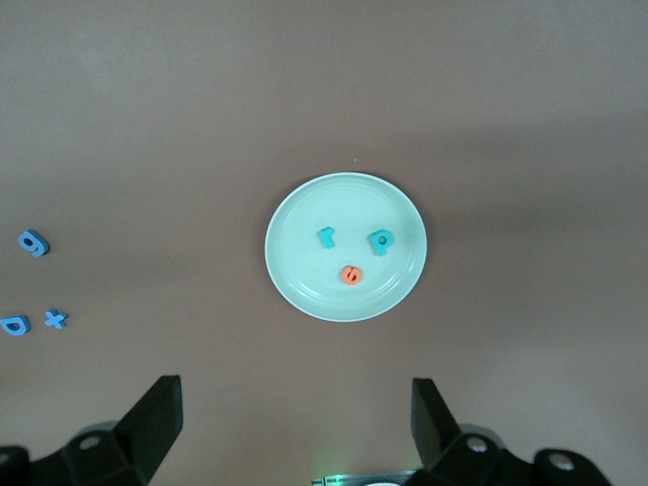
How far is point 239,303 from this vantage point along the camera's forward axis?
1.753 feet

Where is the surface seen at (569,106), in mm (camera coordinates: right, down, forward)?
(274, -155, 437)

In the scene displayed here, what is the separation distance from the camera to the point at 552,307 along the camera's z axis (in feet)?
1.741

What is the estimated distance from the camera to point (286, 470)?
0.652 metres

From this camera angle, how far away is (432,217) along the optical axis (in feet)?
1.596

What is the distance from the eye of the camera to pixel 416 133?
0.449 m

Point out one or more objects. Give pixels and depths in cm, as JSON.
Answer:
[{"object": "green plate", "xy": [304, 295], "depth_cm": 51.8}]

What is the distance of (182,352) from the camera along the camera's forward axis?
0.566 metres

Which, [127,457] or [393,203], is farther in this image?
[393,203]

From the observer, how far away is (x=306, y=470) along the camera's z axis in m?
0.651

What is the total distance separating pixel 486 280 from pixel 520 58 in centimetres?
26.8

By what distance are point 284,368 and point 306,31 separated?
17.30 inches

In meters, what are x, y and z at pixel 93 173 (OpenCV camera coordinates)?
(-0.280, -0.085, 0.467)

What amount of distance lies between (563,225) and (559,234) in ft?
0.041

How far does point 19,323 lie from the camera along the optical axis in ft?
1.763

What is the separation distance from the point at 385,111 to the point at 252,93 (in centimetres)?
14.9

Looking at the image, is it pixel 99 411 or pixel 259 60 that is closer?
pixel 259 60
